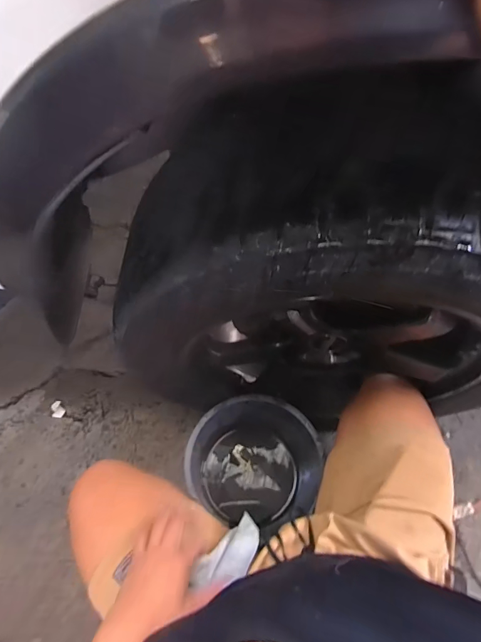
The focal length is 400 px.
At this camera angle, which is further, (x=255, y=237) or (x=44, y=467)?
(x=44, y=467)

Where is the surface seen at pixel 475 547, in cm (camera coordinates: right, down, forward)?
(54.0, 52.0, 91.6)

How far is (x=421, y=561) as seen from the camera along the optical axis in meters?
0.550

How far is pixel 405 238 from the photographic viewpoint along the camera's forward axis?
0.390 metres

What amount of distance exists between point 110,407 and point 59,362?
7.27 inches

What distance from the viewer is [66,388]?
103.5 centimetres

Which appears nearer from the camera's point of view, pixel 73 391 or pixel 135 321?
pixel 135 321

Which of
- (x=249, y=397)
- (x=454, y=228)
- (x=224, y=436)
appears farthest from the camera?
(x=224, y=436)

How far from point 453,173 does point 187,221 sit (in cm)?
28.7

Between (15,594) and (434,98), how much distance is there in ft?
3.696

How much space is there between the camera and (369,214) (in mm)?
390

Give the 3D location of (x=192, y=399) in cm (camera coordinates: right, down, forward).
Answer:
(-10.3, 16.8, 86.0)

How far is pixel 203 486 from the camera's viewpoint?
89.8cm

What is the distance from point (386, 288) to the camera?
450mm

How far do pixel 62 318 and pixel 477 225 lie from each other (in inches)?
25.19

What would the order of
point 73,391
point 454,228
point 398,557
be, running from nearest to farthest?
point 454,228 < point 398,557 < point 73,391

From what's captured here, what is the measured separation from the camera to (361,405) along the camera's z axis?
0.731 meters

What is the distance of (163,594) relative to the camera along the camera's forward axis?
0.483 meters

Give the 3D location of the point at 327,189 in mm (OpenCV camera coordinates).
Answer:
(88, -133, 402)

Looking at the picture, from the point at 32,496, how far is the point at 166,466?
31.1 cm

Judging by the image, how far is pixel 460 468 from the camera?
0.996 metres

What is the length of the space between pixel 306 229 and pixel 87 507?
0.572 m

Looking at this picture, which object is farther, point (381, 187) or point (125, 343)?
point (125, 343)
